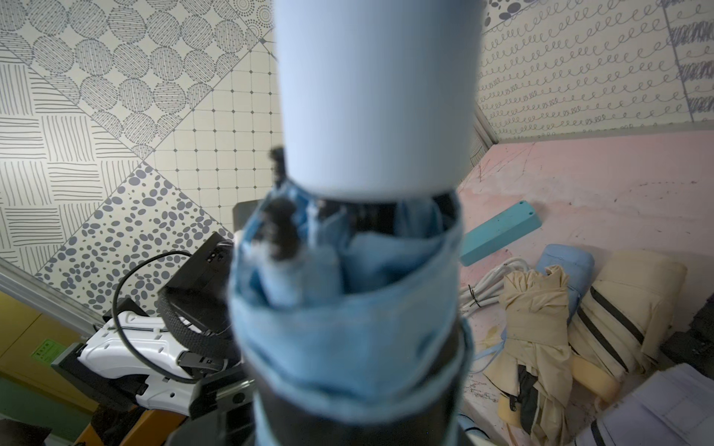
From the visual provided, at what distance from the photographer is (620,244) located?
13.81 inches

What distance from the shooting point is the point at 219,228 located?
0.606 meters

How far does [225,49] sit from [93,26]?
0.229 meters

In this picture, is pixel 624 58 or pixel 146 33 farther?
pixel 146 33

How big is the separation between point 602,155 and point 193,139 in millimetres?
827

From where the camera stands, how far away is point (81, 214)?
0.525 m

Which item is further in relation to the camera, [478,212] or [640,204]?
[478,212]

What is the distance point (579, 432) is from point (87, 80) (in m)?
0.926

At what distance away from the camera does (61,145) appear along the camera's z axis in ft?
1.625

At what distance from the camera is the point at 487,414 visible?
1.100 ft

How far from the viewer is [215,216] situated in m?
0.599

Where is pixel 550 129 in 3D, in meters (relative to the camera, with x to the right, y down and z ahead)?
(0.476, -0.198, 0.600)

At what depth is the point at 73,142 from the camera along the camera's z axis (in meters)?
0.500

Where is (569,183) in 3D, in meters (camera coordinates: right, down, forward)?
(0.408, -0.060, 0.470)

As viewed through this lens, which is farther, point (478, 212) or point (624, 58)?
point (478, 212)

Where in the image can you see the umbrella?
(347,316)

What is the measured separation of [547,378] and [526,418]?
0.151 ft

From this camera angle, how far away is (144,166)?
21.31 inches
